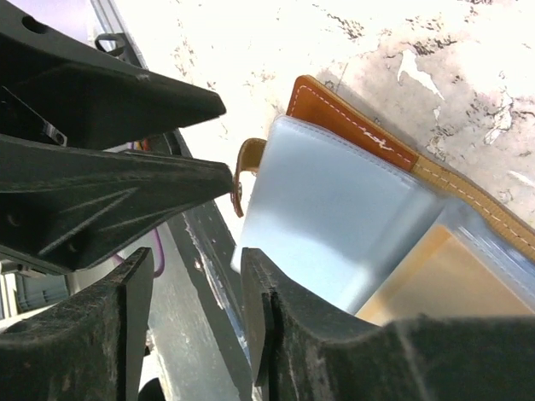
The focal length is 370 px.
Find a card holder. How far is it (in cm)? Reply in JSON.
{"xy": [341, 211], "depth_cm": 13.3}
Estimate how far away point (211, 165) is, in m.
0.140
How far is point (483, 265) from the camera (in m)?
0.101
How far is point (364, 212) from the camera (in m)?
0.128
